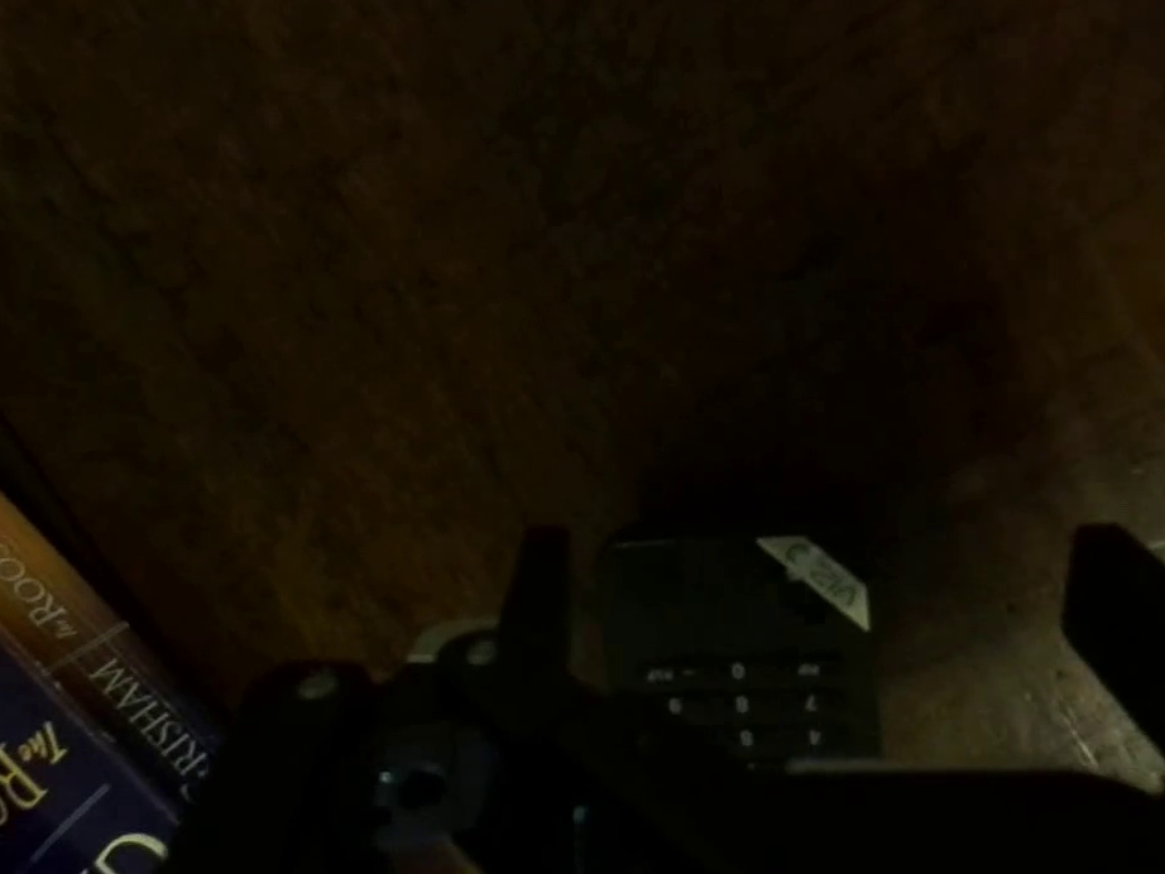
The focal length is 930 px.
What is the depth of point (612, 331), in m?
0.201
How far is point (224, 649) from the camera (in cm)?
23.9
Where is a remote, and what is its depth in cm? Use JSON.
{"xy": [738, 609], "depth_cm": 18.2}
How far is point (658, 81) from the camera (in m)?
0.188
